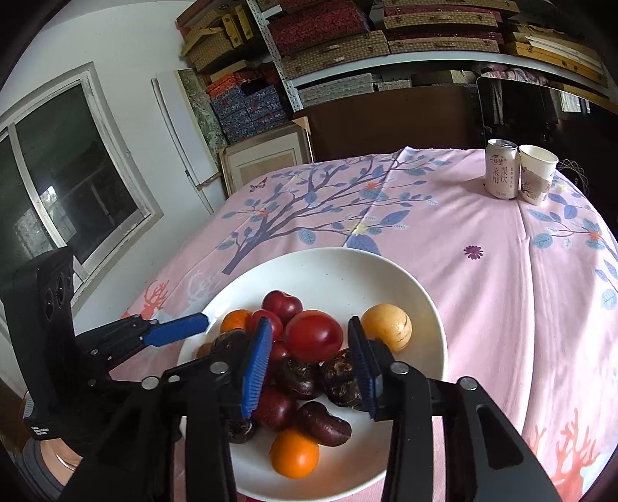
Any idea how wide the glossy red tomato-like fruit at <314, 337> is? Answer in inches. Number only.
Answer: 1.6
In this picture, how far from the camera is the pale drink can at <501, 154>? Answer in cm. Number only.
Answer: 24.7
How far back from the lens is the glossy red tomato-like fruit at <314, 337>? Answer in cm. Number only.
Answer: 15.5
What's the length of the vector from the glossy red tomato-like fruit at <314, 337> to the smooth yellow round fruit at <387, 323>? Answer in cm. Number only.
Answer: 5.7
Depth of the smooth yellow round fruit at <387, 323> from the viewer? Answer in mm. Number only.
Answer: 169
